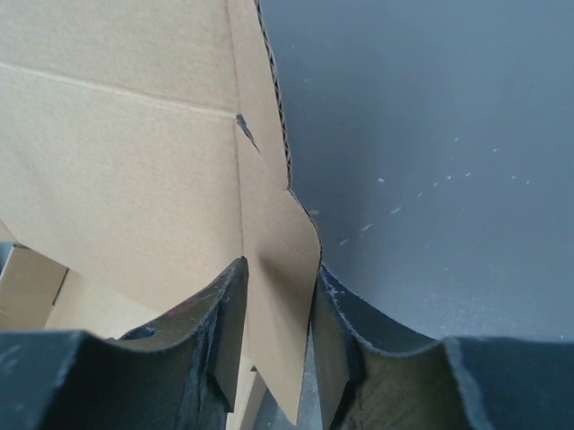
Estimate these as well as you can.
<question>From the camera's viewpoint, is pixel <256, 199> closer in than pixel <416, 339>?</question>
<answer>No</answer>
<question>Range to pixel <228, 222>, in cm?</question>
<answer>Pixel <228, 222> has a depth from the camera of 18.6 centimetres.</answer>
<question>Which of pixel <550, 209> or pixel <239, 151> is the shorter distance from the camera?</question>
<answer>Comparing pixel <550, 209> and pixel <239, 151>, the smaller distance from the camera belongs to pixel <239, 151>.</answer>
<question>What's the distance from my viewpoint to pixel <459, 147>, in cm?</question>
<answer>The image puts pixel <459, 147> at a depth of 28.4 centimetres.</answer>
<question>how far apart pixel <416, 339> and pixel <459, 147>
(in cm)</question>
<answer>Measured in 3D, the distance from pixel <416, 339> to pixel <459, 147> is 25.6 centimetres.</answer>
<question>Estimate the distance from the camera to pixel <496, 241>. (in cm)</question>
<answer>Seen from the camera, pixel <496, 241> lies at a depth of 26.7 centimetres.</answer>
